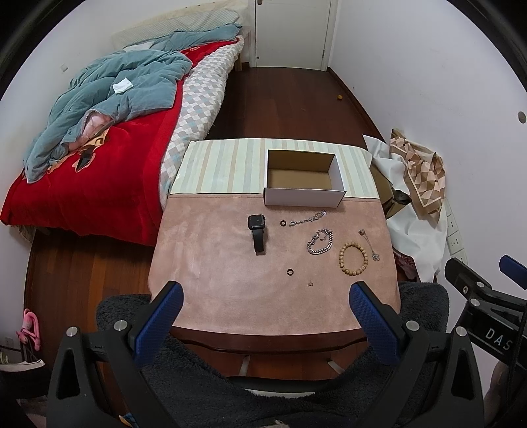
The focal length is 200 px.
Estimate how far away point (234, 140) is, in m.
0.586
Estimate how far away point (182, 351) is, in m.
0.282
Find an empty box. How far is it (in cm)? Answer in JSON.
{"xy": [339, 179], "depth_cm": 45.2}
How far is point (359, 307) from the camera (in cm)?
9.6
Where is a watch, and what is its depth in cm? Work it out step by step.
Location: (256, 232)
Edge pixels: (255, 214), (259, 252)
Apparent size = √((259 − 255)² + (252 − 214)²) = 38 px
Physical size ≈ 7.9 cm
Depth = focal length × physical size ÷ apparent size = 200 × 7.9 ÷ 38 = 41.6 cm
